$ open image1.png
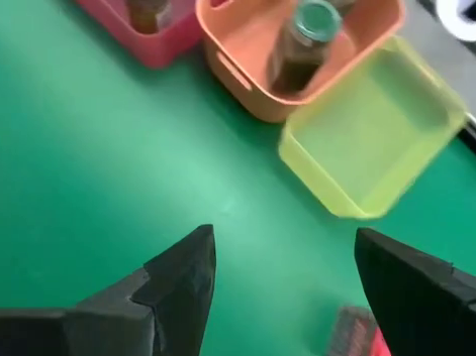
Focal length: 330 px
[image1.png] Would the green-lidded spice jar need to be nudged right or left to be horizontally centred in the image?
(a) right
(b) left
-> b
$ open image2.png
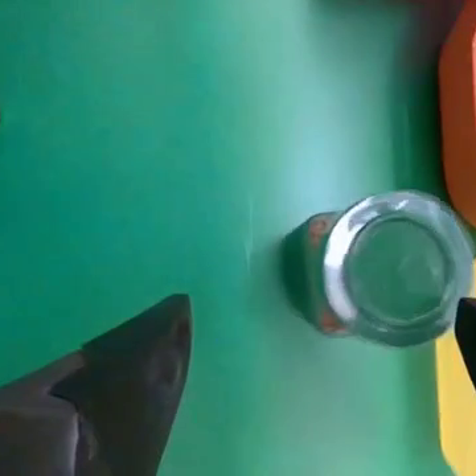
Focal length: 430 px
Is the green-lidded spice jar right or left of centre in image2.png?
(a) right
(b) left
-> a
